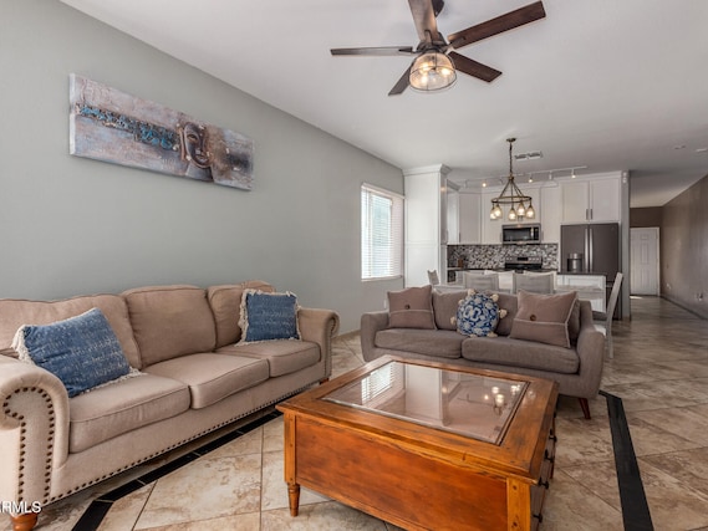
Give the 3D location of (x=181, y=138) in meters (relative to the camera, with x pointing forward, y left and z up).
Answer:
(3.09, 1.36, 1.00)

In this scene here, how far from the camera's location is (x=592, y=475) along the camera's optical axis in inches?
80.3

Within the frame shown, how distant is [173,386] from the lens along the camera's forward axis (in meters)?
2.12

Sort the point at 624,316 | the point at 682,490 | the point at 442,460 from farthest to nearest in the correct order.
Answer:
the point at 624,316
the point at 682,490
the point at 442,460

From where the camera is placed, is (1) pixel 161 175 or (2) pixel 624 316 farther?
(2) pixel 624 316

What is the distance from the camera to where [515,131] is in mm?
4715

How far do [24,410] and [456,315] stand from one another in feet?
9.90

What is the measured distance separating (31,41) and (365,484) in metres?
3.03

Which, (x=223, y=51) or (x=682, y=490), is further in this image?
(x=223, y=51)

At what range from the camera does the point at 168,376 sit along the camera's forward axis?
2298 millimetres

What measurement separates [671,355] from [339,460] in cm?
473

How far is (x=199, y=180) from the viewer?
3279 mm

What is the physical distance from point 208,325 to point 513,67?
3.16 m

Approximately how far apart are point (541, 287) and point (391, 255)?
113 inches

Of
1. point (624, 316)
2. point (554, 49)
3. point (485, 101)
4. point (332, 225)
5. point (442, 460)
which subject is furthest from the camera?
point (624, 316)

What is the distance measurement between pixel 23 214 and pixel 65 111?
2.30 feet

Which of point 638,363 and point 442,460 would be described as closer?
point 442,460

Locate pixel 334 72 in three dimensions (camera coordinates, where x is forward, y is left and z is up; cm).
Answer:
(329, 17, 161)

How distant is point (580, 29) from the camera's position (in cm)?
268

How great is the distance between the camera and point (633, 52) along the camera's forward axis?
2986 millimetres

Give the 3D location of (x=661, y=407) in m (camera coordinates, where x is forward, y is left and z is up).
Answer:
(2.96, -2.30, -1.06)

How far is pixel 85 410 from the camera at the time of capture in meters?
1.74

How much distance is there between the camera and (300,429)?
171 centimetres
